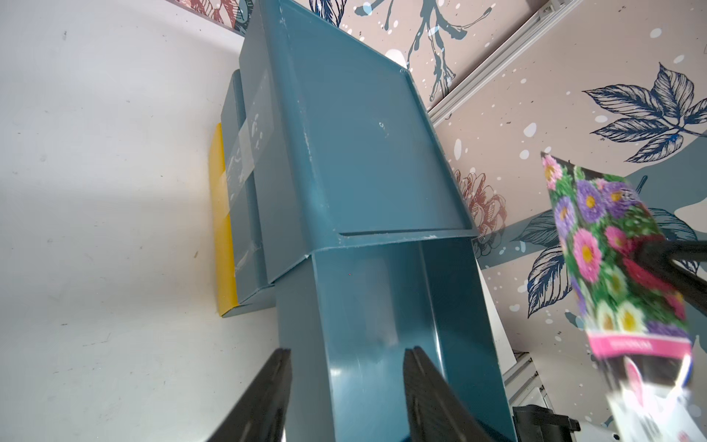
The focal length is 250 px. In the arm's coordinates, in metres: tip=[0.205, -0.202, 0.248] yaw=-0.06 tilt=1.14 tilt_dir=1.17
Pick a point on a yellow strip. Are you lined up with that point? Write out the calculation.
Yellow strip: pixel (224, 302)
Spot straight below the gripper: (215, 373)
Gap right in the image ≈ -0.014 m, after correcting for the viewing angle (in raw pixels, the point is right of the landing spot)
Gap up in the image ≈ 0.058 m
Image right, in the arm's axes = (cos(yaw), sin(yaw)) = (cos(-0.06), sin(-0.06)) = (0.998, -0.060)
Image up, in the arm's axes = (-sin(yaw), cos(yaw)) = (0.060, 0.998)
Move = gap right × image right + gap up × image up = -0.014 × (0.998, -0.060) + 0.058 × (0.060, 0.998) = (-0.010, 0.059) m
Target = tip + move = (0.205, -0.202) + (-0.010, 0.059) = (0.195, -0.143) m
Distance to move = √((-0.010)² + 0.059²) = 0.060 m
Lined up (within 0.02 m)? 0.060 ≥ 0.02, so no
